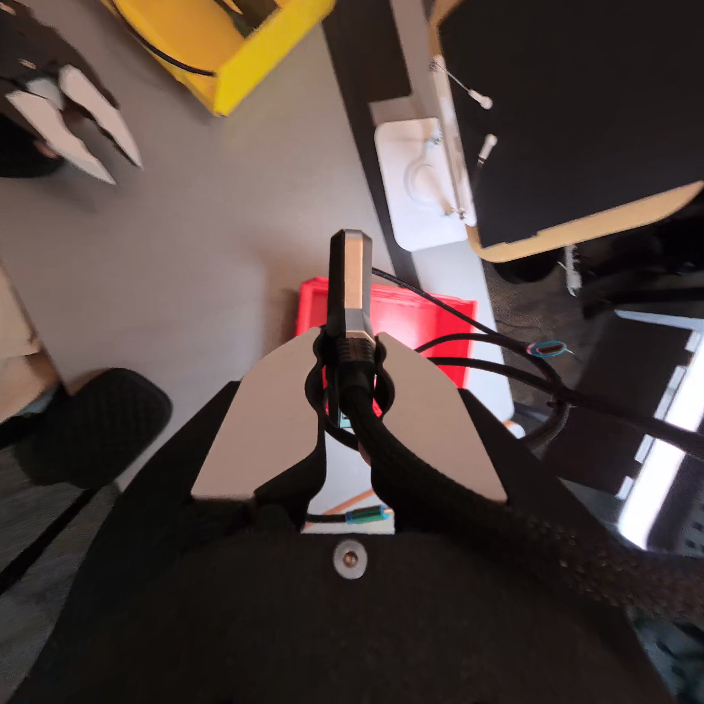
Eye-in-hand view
### How far is point column 195, row 288 from me, looking through this camera, in cm?
47.7

### How far into the scene is point column 447, row 292, counting from the camera, in cm?
60.5

### How far is point column 581, row 137 from point column 79, row 549, in cm?
177.3

### How far into the scene is point column 284, row 673, counting from the camera, in cm?
3.8

### In three-dimensional space, how far apart are point column 477, row 98 and point column 195, row 288, in cm?
47.0

### How far into the scene is point column 79, row 549, counting from the camera, in cm?
110.2

### Depth reading at point column 477, row 98, in cm?
36.1

